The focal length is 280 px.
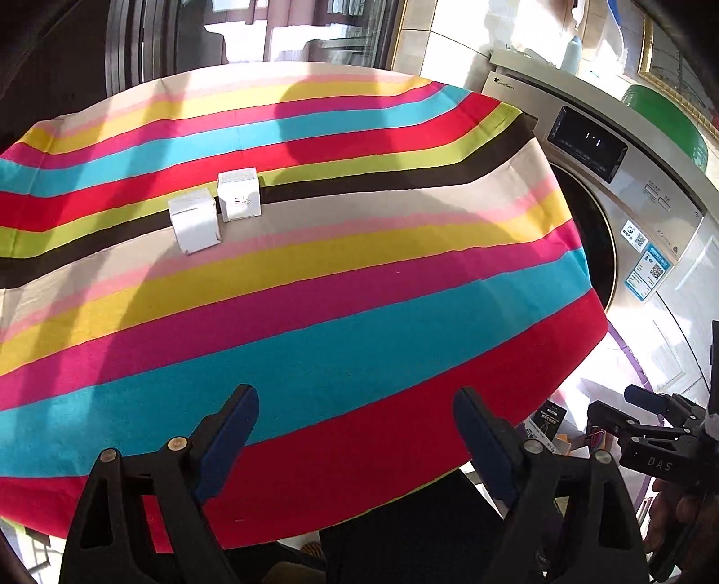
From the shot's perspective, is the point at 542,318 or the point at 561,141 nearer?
the point at 542,318

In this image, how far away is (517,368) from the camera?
0.18 meters

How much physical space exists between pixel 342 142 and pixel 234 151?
0.536 ft

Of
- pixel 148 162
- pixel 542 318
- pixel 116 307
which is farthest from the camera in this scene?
pixel 148 162

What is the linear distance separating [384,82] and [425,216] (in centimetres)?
37.0

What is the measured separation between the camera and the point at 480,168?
357 mm

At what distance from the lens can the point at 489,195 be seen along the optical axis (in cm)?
35.2

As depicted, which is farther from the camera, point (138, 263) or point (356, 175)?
point (356, 175)

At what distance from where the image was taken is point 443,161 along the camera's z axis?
0.38 meters

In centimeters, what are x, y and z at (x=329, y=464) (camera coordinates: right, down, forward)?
(-1.3, 8.1, 13.0)

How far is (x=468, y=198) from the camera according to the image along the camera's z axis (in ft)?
1.14

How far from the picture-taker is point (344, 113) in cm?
38.6

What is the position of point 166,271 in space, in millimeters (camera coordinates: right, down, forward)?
(-161, -33, 195)

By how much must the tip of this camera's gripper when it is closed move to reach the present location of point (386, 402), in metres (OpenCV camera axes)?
(0.019, 0.019, 0.026)

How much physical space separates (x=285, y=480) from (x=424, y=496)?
5.84 inches

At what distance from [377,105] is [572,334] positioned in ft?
1.57

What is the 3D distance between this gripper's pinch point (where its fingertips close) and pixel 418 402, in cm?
5.3

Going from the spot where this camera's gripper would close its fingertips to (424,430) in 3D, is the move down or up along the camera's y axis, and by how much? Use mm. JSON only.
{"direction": "down", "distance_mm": 36}

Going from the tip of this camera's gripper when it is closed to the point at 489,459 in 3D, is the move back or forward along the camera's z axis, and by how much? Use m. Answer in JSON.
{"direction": "back", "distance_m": 0.060}

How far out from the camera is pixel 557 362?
19.4 centimetres

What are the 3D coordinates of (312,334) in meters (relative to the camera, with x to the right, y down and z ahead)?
(-0.027, 0.016, 0.179)

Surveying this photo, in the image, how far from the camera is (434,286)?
0.23 metres

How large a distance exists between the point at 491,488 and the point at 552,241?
379mm

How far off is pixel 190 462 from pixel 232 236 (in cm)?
21.4

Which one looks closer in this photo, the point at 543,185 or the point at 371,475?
the point at 371,475

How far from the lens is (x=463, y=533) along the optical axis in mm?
172

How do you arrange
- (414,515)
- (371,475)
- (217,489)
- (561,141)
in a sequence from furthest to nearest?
(561,141), (414,515), (371,475), (217,489)
